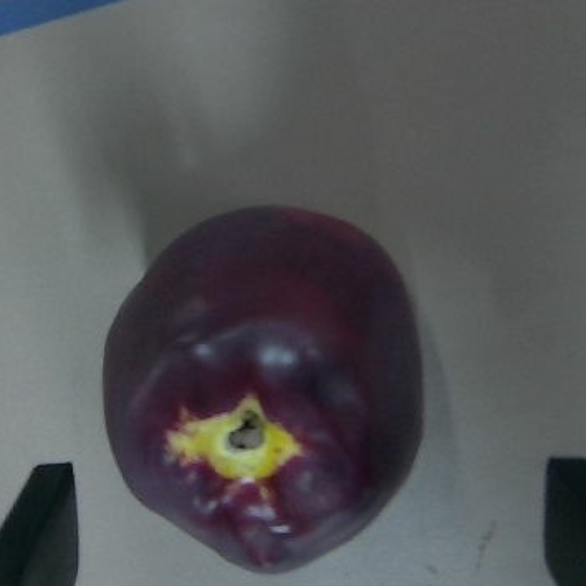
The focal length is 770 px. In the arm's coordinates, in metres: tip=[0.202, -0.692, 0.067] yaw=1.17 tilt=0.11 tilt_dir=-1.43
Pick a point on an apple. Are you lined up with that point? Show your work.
Apple: pixel (268, 391)
Going straight down, the gripper lands at: (305, 474)
Offset right in the image ~ -0.008 m
Offset up in the image ~ 0.018 m
Image right, in the arm's axes = (cos(yaw), sin(yaw)) = (cos(1.17), sin(1.17)) = (0.390, 0.921)
Image up, in the arm's axes = (-sin(yaw), cos(yaw)) = (-0.921, 0.390)
Move = offset right * image right + offset up * image up = -0.008 * (0.390, 0.921) + 0.018 * (-0.921, 0.390) = (-0.020, 0.000) m
Target = tip + move = (0.202, -0.692) + (-0.020, 0.000) = (0.182, -0.692) m
Distance to move = sqrt((-0.020)**2 + 0.000**2) = 0.02000 m
Lined up (within 0.02 m)? 0.02000 >= 0.02, so no
